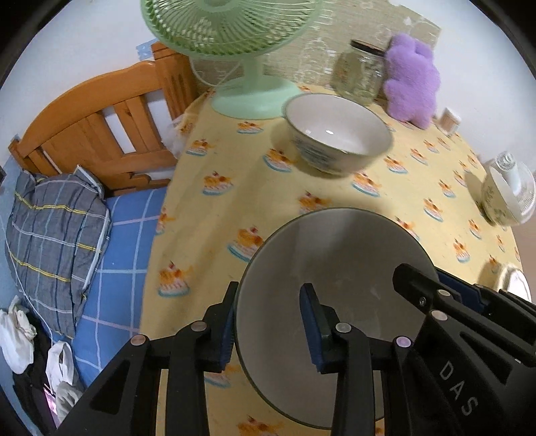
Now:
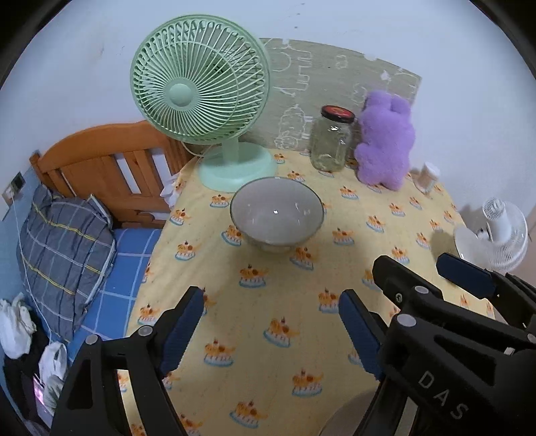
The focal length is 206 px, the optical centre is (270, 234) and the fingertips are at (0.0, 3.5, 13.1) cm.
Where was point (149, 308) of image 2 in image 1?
[174, 269]
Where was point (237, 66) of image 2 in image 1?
out of view
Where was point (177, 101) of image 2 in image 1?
[211, 1]
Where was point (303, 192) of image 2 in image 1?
[361, 111]
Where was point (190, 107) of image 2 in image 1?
[228, 7]
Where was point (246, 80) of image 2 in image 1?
out of view
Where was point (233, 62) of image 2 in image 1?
out of view
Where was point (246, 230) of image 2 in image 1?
[296, 151]
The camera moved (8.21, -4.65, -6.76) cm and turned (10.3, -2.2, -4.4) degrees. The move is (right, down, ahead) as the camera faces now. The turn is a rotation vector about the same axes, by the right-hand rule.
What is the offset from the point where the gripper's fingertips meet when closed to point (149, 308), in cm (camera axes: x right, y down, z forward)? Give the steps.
Same point in image 1: (174, 269)
Lens distortion: too large to triangulate
Depth by eye ≈ 24.2 cm
Right of the camera ≈ -17.1 cm
Down from the camera ≈ 10.5 cm
Offset = (right, down, depth) - fingertips = (-17.1, 10.5, 24.2) - (0.0, 3.5, 13.1) = (-17.1, 7.0, 11.1) cm
Between the fingers? no
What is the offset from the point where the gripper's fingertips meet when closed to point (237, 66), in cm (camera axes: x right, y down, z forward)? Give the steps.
Same point in image 1: out of view, so can't triangulate
Depth by eye ≈ 17.6 cm
Right of the camera ≈ -3.7 cm
Down from the camera ≈ -19.1 cm
Offset = (right, down, depth) - fingertips = (-3.7, -19.1, 17.6) - (0.0, 3.5, 13.1) = (-3.7, -22.6, 4.5) cm
Between the fingers? no
